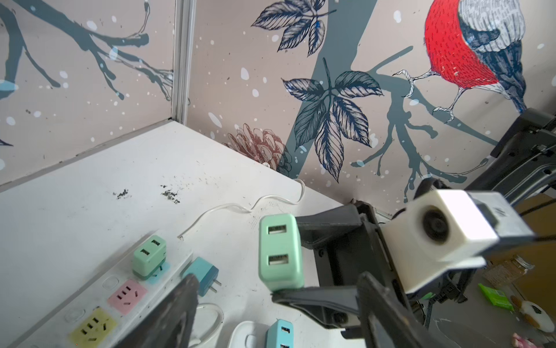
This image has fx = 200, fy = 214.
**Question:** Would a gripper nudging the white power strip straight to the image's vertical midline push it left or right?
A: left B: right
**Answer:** B: right

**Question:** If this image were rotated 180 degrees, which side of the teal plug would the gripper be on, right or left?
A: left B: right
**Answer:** A: left

